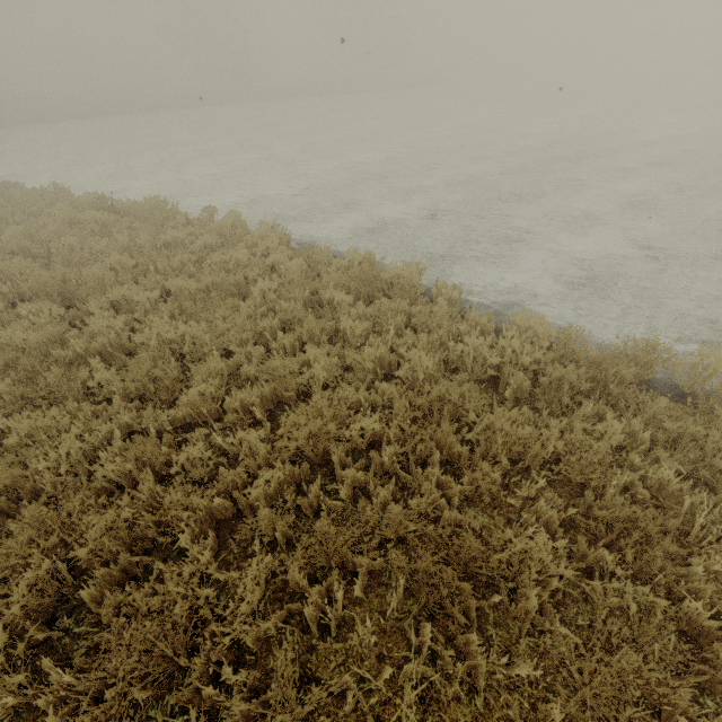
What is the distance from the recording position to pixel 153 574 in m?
3.20

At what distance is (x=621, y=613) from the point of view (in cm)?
283

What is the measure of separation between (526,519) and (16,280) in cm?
1000

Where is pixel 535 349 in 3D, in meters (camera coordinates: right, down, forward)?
(2.37, -0.16, 4.91)

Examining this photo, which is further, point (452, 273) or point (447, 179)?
point (447, 179)

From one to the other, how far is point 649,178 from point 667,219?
376 cm

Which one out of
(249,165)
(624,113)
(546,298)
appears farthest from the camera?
(624,113)

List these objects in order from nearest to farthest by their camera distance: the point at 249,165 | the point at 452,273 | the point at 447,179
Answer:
the point at 452,273 < the point at 447,179 < the point at 249,165

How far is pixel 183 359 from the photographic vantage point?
5.60 m

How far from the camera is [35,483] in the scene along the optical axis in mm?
3809

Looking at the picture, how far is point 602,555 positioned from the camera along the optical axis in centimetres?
291

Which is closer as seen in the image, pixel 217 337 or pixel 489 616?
pixel 489 616

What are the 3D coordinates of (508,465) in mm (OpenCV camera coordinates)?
(1466, 1039, 3596)

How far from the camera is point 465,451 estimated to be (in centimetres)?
362

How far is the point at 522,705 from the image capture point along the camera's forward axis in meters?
2.47

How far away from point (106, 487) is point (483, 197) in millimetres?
11514

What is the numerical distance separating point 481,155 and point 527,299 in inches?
466

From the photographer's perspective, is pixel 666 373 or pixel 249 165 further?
pixel 249 165

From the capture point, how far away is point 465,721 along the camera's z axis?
242 cm

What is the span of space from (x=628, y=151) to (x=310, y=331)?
1644cm

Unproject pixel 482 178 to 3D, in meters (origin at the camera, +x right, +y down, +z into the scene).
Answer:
(4.23, -6.35, 12.58)
